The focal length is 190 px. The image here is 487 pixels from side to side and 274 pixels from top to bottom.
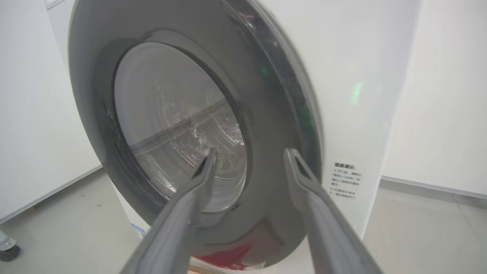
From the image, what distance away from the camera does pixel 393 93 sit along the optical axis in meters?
0.162

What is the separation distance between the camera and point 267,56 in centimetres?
16.2

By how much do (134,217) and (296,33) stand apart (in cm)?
61.3

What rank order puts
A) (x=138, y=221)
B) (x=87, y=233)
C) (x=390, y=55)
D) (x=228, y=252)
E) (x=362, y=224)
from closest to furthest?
(x=390, y=55) → (x=362, y=224) → (x=228, y=252) → (x=138, y=221) → (x=87, y=233)

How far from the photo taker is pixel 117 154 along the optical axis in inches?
15.60

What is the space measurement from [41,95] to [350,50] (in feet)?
3.509

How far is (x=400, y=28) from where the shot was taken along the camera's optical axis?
141 mm

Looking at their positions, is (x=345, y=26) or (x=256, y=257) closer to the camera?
(x=345, y=26)

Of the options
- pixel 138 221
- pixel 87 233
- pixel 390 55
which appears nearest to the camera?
pixel 390 55

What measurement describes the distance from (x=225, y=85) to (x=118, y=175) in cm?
36.0

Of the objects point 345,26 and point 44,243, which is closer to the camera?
point 345,26

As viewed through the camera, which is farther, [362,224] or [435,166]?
[435,166]

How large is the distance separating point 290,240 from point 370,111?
0.173m

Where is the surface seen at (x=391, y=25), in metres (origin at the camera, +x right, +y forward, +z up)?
(0.118, 0.144, 0.088)

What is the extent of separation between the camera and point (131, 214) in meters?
0.537

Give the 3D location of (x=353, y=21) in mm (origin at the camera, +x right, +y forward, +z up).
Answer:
(92, 154, 96)

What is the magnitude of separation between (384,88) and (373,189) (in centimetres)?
11.0

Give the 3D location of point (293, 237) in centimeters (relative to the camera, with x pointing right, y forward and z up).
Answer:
(6.0, 22.4, -12.2)

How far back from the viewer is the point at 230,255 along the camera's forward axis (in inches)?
11.82

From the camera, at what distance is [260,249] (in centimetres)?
26.4

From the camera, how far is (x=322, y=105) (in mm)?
192

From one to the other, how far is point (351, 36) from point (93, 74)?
1.250 feet

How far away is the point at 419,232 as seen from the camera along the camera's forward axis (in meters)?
0.622
